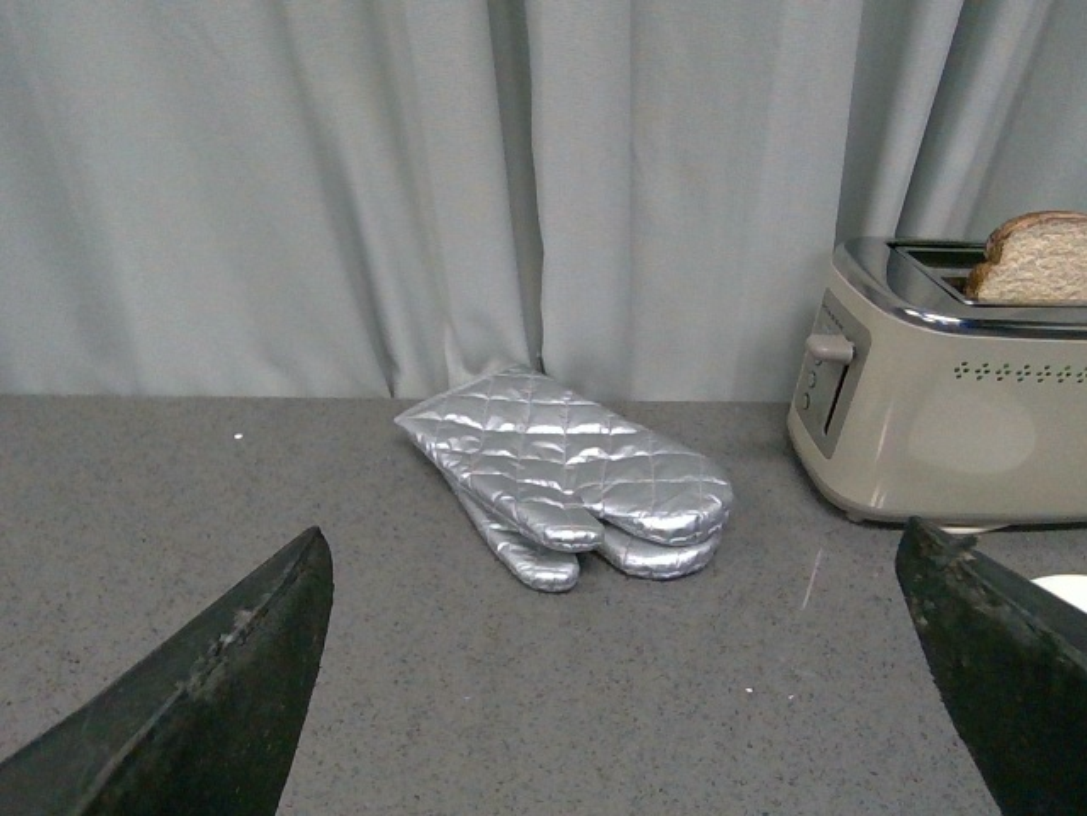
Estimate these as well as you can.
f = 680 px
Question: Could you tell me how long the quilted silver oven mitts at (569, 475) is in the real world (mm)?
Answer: 279 mm

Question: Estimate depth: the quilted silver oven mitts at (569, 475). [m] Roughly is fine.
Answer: 0.53 m

